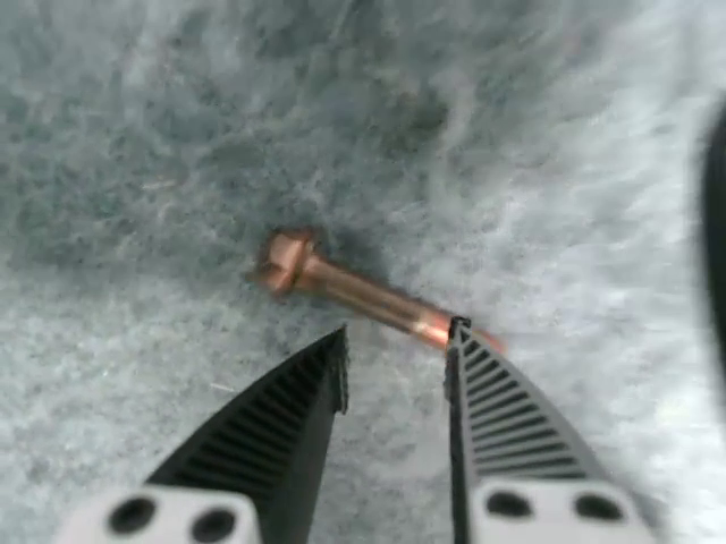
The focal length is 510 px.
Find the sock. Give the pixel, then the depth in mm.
The camera can't see the sock from here.
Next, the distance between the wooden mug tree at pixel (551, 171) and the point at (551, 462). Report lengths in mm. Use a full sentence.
No wooden mug tree in view, so I can't say.
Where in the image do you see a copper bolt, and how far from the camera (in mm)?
(346, 289), 133 mm
